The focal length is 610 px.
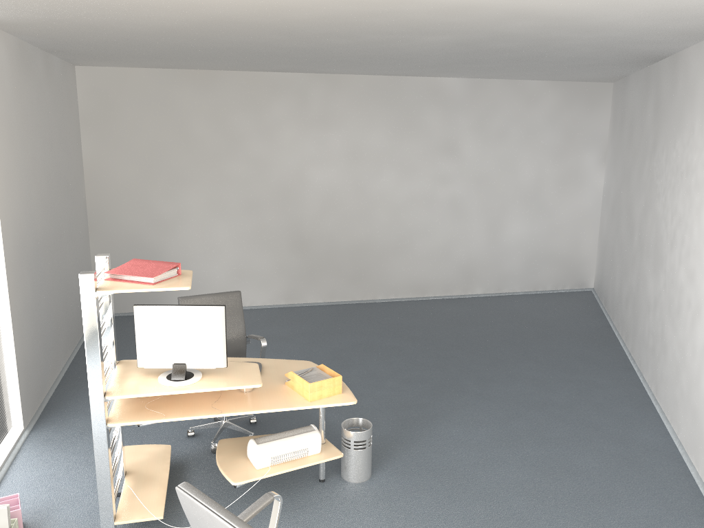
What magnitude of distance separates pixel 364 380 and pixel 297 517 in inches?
84.1

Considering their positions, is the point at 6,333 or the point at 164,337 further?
the point at 6,333

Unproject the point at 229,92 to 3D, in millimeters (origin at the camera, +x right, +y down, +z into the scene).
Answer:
(-1491, -2083, 7405)

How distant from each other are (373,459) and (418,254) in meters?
4.39

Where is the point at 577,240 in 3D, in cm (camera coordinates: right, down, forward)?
(330, -35, 892)

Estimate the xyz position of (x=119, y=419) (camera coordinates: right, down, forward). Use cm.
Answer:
(-127, 85, 335)

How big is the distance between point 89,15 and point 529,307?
6.30 m

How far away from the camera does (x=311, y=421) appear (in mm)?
4910

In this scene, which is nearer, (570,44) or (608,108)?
(570,44)

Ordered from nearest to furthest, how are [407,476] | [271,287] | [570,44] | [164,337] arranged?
1. [164,337]
2. [407,476]
3. [570,44]
4. [271,287]

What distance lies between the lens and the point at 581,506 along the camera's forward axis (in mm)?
3831

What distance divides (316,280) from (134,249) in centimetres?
233

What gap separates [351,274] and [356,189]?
115 centimetres

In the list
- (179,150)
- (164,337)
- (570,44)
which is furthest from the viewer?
(179,150)

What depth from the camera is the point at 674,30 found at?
4.21m

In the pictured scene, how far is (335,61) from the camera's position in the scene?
6.28 meters

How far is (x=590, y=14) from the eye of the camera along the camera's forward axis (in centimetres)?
366

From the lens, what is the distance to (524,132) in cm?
838

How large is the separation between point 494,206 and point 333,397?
552cm

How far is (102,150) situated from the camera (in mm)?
7221

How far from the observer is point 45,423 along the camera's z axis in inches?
190

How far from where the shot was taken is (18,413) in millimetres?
4611

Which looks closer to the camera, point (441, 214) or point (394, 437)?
point (394, 437)
